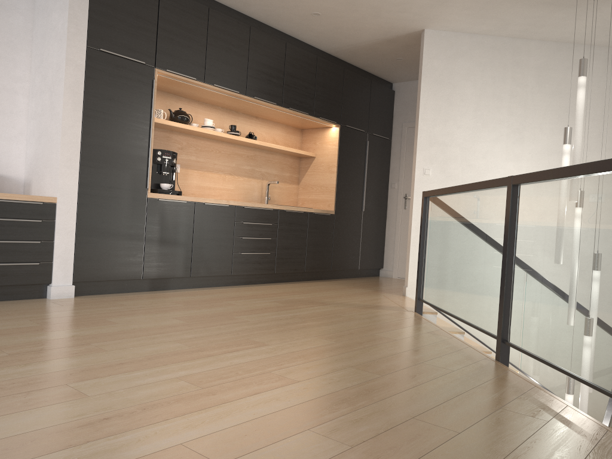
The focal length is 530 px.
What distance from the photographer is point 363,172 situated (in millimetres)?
6882

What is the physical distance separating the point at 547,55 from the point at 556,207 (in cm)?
370

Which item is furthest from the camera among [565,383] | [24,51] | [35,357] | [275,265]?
[275,265]

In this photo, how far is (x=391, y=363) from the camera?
2663 millimetres

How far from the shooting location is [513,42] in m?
5.40

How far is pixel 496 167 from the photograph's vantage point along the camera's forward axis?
17.8ft

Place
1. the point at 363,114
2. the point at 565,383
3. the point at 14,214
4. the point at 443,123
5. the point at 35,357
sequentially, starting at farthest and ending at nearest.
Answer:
the point at 363,114
the point at 443,123
the point at 565,383
the point at 14,214
the point at 35,357

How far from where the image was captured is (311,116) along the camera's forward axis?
6035mm

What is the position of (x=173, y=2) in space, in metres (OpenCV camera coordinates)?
(-1.14, -1.95, 4.55)

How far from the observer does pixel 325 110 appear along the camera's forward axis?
6216 mm

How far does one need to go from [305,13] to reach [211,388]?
4.08 metres

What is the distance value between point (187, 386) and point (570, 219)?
1.77m

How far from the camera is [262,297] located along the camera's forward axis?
4.63 m

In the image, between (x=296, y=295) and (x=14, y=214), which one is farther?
(x=296, y=295)

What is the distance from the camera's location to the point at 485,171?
5405 millimetres

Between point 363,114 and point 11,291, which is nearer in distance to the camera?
point 11,291

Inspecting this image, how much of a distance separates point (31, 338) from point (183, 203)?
2.22m

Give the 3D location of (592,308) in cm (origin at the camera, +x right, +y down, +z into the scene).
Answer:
(115, 31, 212)

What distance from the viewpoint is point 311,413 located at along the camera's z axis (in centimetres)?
189

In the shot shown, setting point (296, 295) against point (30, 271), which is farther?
point (296, 295)

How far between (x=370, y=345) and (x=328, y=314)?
1003mm

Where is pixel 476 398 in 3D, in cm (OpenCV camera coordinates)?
(70, 70, 218)

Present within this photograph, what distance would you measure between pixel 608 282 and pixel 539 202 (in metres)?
0.64
